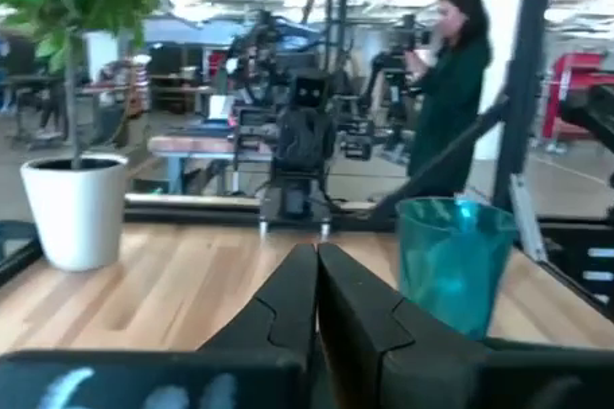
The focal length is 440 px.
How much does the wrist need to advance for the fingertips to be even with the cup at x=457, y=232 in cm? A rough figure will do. 18 cm
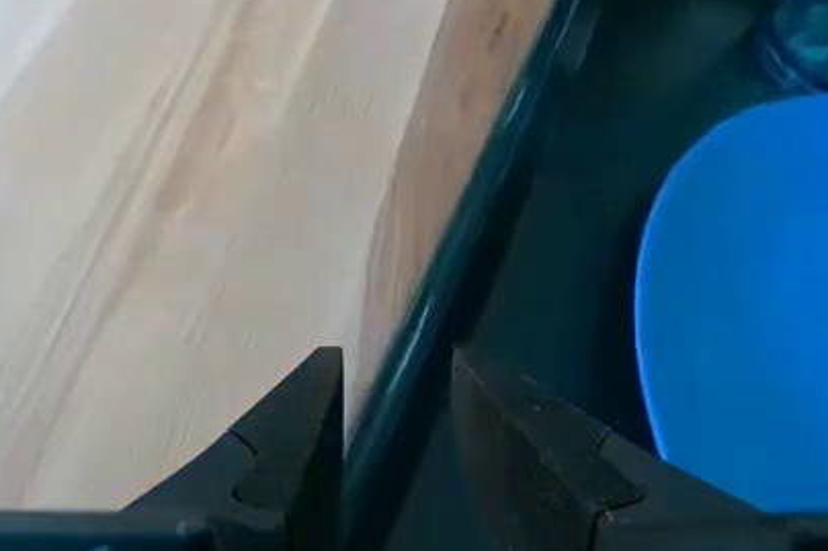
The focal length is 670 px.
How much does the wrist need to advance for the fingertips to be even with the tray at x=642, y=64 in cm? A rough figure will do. 19 cm
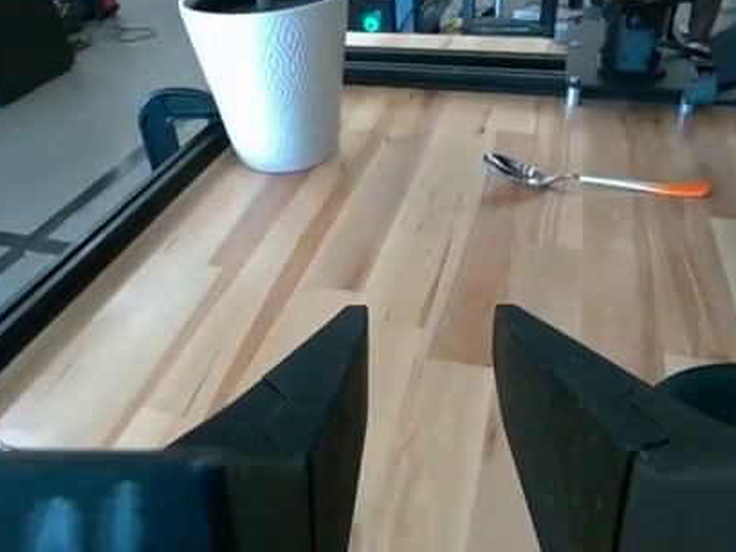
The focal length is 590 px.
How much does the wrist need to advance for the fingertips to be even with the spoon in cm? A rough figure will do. 36 cm
